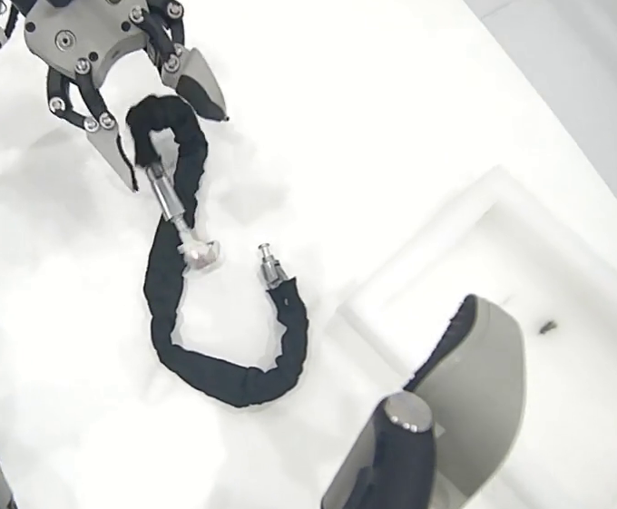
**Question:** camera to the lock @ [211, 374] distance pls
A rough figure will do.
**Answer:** 36 cm

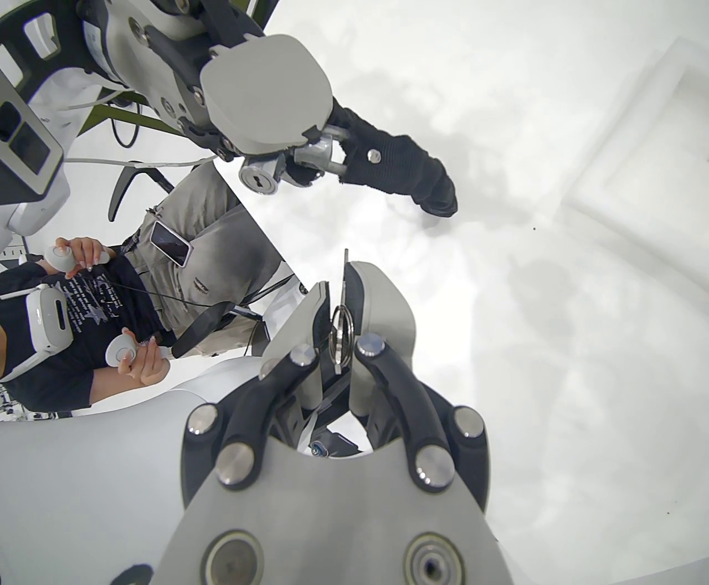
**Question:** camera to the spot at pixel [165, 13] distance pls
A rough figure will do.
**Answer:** 10 cm

